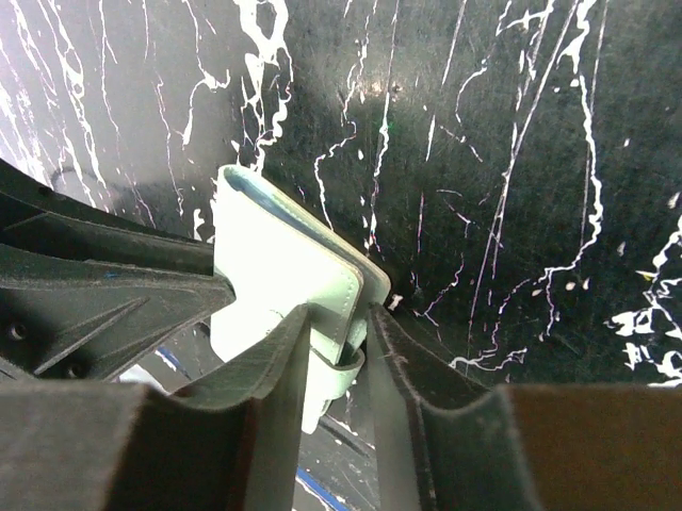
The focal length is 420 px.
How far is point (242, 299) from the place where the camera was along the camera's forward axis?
183 mm

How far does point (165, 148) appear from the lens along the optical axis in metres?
0.201

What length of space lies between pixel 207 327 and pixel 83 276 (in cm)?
12.3

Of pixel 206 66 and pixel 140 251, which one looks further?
pixel 140 251

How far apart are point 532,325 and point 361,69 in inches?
3.38

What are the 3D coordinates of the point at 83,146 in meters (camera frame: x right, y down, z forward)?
(-0.164, -0.072, 0.263)

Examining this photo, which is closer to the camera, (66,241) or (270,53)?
(270,53)

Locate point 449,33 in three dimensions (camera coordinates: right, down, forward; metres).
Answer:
(0.025, -0.053, 0.097)

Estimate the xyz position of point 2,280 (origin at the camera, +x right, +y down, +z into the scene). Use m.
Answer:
(-0.112, 0.007, 0.137)

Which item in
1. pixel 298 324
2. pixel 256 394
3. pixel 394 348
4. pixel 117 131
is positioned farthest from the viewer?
pixel 117 131

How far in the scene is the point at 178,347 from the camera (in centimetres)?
31.6

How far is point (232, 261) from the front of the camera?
17.6 cm

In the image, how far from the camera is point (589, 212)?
95 mm

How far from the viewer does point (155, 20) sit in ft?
0.539

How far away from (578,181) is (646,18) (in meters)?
0.032

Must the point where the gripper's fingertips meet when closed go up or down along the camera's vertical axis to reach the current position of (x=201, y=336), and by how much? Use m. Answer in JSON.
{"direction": "down", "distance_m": 0.032}

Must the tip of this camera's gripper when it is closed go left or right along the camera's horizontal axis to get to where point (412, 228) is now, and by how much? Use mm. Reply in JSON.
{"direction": "right", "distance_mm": 23}

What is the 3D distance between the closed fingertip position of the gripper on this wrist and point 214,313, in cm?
8.2

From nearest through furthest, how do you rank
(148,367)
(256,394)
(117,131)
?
(256,394)
(117,131)
(148,367)

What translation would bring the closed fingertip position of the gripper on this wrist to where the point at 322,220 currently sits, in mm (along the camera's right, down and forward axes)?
(-6, -34, 3)

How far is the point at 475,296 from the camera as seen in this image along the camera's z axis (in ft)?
0.407

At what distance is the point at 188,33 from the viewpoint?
0.155 meters

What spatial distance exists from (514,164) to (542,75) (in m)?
0.020

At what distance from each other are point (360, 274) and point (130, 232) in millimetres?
110

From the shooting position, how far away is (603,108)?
3.33 inches

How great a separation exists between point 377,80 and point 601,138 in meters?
0.058

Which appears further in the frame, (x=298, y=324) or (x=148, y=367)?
(x=148, y=367)
